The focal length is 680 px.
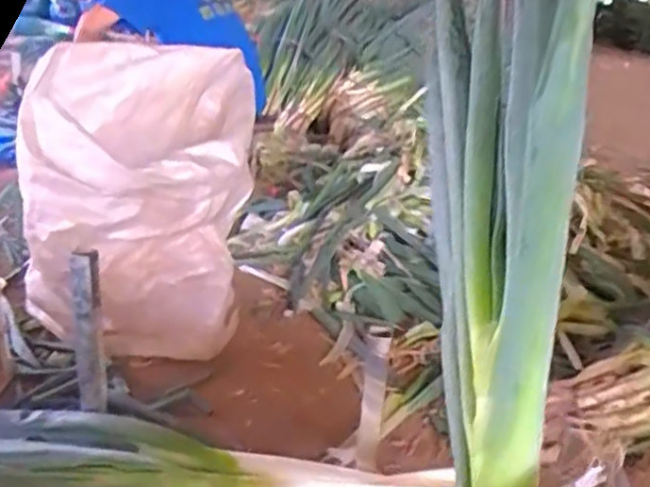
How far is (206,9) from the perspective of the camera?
236.2cm

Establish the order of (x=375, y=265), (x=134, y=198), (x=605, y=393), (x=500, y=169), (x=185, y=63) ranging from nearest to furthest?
(x=500, y=169), (x=605, y=393), (x=134, y=198), (x=185, y=63), (x=375, y=265)

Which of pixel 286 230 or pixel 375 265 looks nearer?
pixel 375 265

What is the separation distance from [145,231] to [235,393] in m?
0.375

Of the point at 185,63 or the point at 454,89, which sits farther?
the point at 185,63

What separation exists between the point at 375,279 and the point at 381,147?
61.2 cm

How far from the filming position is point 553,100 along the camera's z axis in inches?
12.27

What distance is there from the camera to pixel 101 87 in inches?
57.00

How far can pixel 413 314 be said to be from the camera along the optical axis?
1.636 m

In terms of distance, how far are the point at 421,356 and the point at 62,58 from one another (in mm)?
973

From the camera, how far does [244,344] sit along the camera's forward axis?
157.1 cm

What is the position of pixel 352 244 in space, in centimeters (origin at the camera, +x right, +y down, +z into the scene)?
(7.2, 0.4, 179.6)

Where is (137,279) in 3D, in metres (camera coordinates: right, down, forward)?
(-0.378, 0.073, 1.359)

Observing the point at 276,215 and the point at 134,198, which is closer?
the point at 134,198

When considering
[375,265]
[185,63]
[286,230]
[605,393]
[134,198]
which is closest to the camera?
[605,393]

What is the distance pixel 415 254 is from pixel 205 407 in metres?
0.661

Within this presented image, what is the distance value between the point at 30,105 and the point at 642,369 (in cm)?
115.8

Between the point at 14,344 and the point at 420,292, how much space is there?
3.015 ft

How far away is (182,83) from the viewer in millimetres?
1571

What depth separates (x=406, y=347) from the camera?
149.6 centimetres

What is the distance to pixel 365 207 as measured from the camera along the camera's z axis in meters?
1.829

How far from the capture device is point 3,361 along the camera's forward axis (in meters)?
1.356

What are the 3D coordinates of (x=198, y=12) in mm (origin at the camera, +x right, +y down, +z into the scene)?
(-445, -811, 2395)
